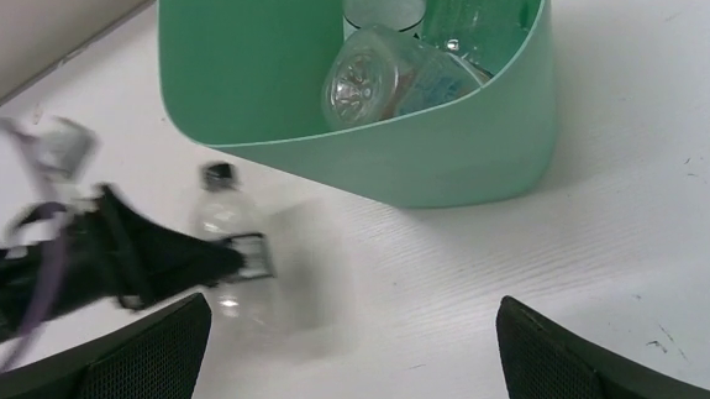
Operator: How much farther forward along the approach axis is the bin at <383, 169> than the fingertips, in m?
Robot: 0.138 m along the approach axis.
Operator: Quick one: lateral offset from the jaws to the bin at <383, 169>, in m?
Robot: 0.012 m right to line up with the bin at <383, 169>.
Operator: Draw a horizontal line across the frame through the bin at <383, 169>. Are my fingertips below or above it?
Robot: The fingertips appear below the bin at <383, 169> in the frame.
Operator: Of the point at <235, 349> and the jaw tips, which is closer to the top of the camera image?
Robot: The jaw tips are nearer the top of the camera image than the point at <235, 349>.
